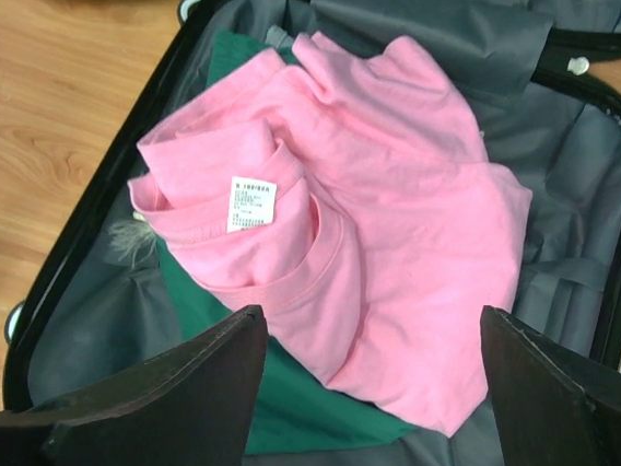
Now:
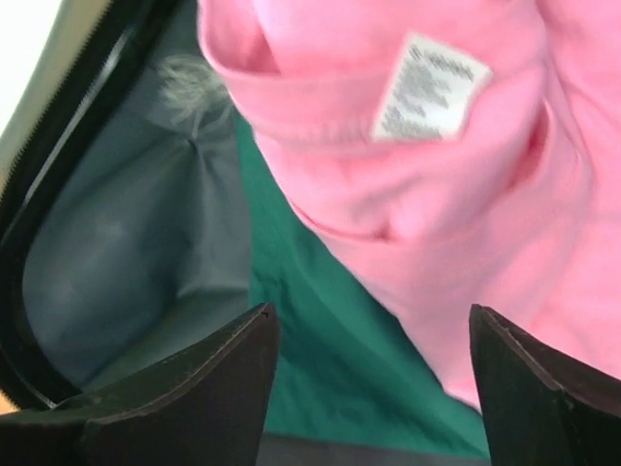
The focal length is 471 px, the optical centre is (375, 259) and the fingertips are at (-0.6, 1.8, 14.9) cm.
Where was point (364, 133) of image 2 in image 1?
[224, 229]
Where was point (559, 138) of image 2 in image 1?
[324, 209]
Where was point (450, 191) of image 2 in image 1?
[278, 249]
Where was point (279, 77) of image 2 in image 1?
[174, 209]
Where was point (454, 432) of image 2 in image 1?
[348, 425]
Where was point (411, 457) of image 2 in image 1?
[321, 453]
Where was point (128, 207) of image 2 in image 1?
[93, 324]
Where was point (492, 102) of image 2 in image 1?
[284, 199]
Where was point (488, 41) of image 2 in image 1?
[272, 172]
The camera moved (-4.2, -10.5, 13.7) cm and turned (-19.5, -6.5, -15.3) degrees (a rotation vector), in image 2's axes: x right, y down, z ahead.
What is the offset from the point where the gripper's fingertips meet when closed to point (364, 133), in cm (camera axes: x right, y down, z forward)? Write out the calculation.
In image 1: (224, 229)
Lens distortion: small
Corrected for the turn = (224, 229) rotated by (19.5, 6.5, 15.3) degrees = (306, 27)
Shift in y = 27 − 133 = -106 px
Pixels from centre = 27 − 259 = -232 px
Depth = (focal length × move down − pixels from centre × move ahead) ÷ shift = (471 × (-10.5) − (-232) × 13.7) ÷ (-106) = (-4945.5 − (-3178.4)) ÷ (-106) = -1767.1 ÷ (-106) = 16.7 cm
Right of the camera = (x − centre x) × depth ÷ focal length = (364 − 375) × 16.7 ÷ 471 = -0.4 cm
Down from the camera = (y − centre y) × depth ÷ focal length = (133 − 259) × 16.7 ÷ 471 = -4.5 cm
Offset = (right, down, depth) − fingertips = (-0.4, -4.5, 16.7) − (-0.6, 1.8, 14.9) = (0.2, -6.3, 1.8) cm
Would closing now pinch that exact spot? no
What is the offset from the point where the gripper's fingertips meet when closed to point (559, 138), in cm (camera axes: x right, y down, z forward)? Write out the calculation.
In image 1: (324, 209)
Lens distortion: small
Corrected for the turn = (324, 209) rotated by (19.5, 6.5, 15.3) degrees = (414, 30)
Shift in x = 414 − 559 = -145 px
Pixels from centre = 414 − 375 = 39 px
Depth = (focal length × move right − pixels from centre × move ahead) ÷ shift = (471 × (-4.2) − 39 × 13.7) ÷ (-145) = (-1978.2 − 534.3) ÷ (-145) = -2512.5 ÷ (-145) = 17.3 cm
Right of the camera = (x − centre x) × depth ÷ focal length = (559 − 375) × 17.3 ÷ 471 = 6.8 cm
Down from the camera = (y − centre y) × depth ÷ focal length = (138 − 259) × 17.3 ÷ 471 = -4.4 cm
Offset = (right, down, depth) − fingertips = (6.8, -4.4, 17.3) − (-0.6, 1.8, 14.9) = (7.4, -6.2, 2.4) cm
Would closing now pinch that exact spot? no
